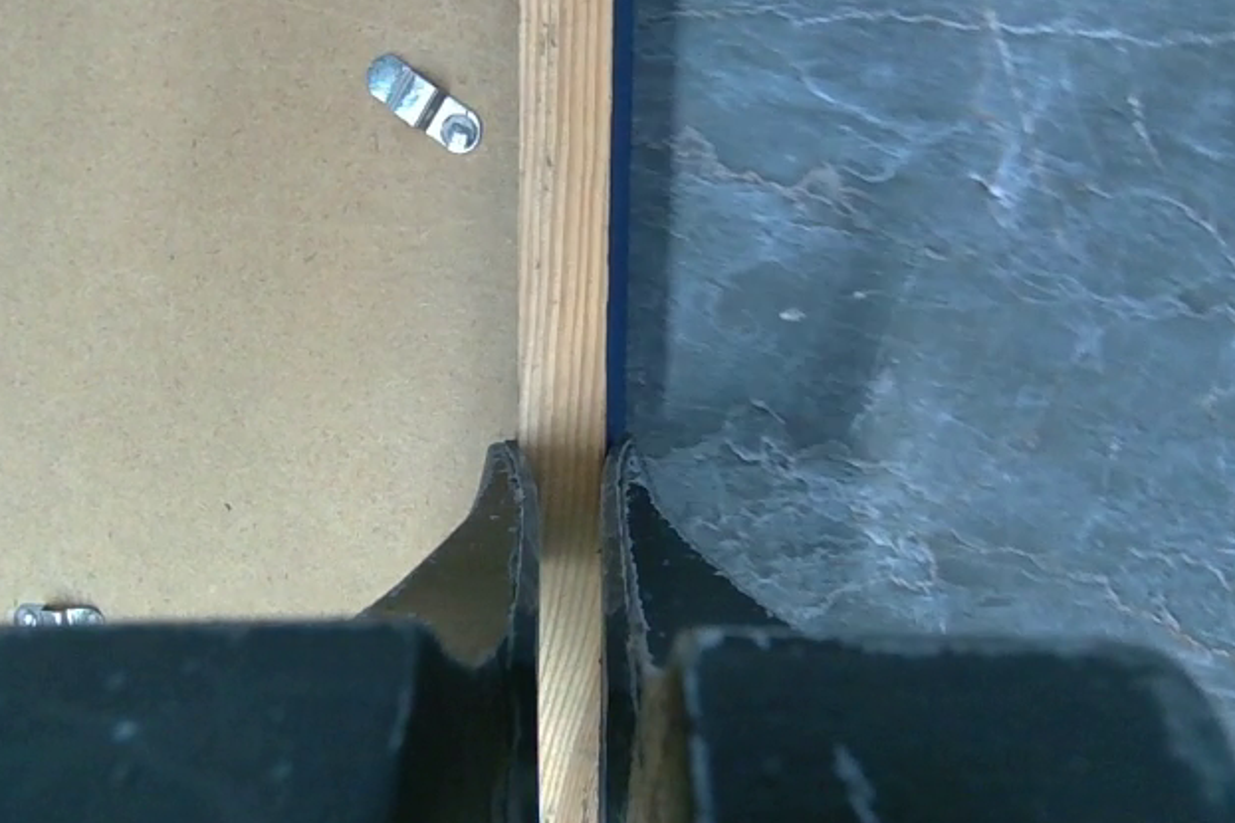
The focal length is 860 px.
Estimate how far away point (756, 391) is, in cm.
15.2
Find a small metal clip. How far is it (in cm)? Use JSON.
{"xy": [401, 88], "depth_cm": 15.1}
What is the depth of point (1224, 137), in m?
0.13
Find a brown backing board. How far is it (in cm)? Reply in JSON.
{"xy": [131, 306], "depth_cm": 17.1}
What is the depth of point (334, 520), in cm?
17.0
